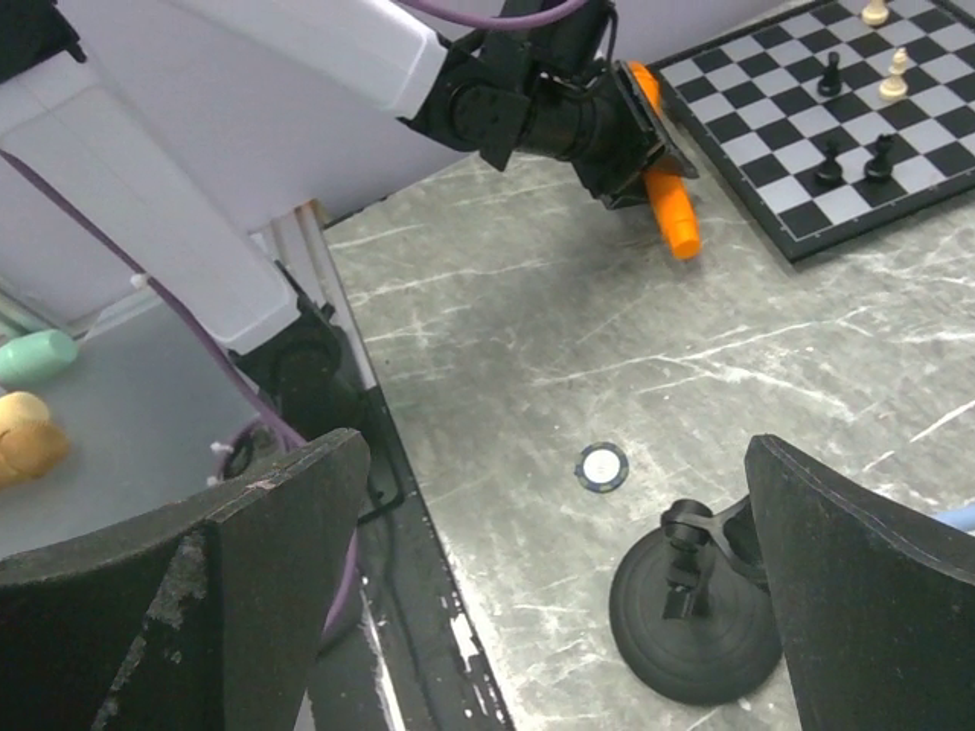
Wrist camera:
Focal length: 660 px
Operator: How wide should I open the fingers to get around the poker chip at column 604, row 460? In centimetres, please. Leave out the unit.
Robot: 3.9
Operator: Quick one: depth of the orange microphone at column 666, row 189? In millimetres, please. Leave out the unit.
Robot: 577
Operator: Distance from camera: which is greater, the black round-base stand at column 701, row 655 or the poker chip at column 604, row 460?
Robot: poker chip
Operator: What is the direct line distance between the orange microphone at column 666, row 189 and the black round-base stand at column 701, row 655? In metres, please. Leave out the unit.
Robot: 0.373
